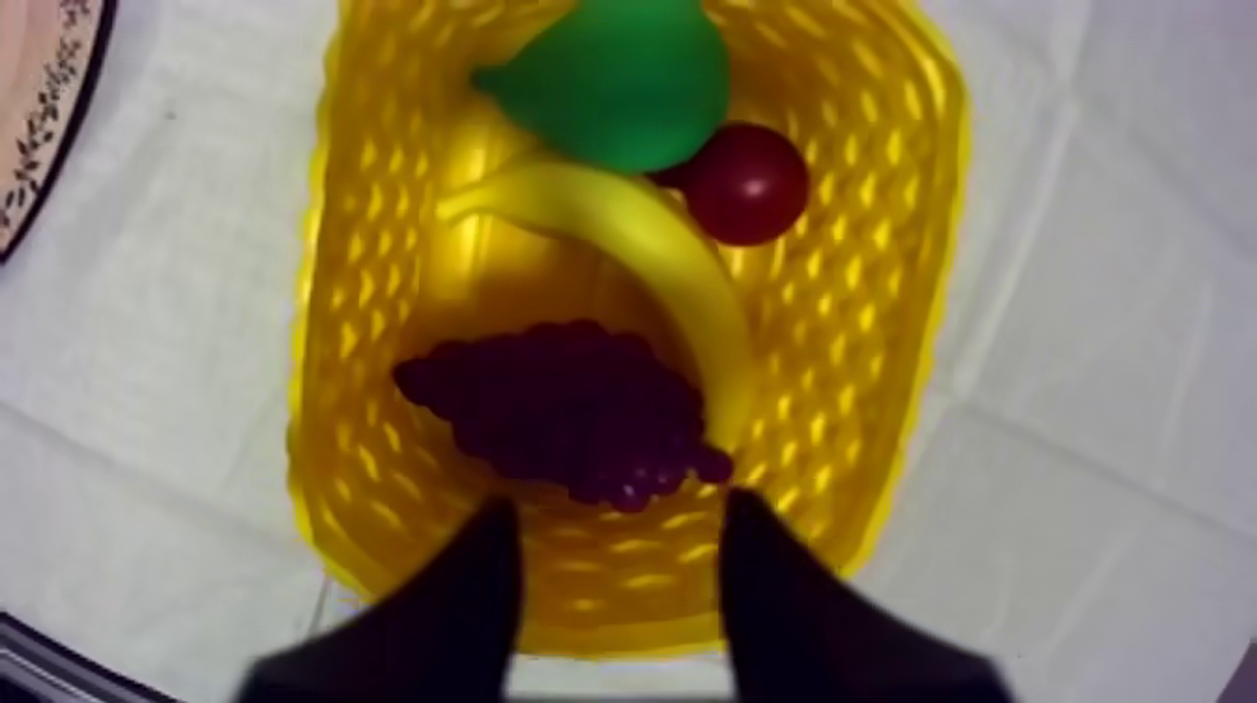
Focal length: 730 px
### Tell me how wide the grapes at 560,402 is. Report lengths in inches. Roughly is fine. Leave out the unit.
2

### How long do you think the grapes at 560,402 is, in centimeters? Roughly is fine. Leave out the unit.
12

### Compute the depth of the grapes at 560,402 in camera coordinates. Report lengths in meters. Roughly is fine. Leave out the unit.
0.24

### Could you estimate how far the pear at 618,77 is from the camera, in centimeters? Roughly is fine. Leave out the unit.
21

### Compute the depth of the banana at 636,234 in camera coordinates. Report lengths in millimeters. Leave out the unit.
247

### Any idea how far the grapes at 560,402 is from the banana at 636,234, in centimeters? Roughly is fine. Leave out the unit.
6

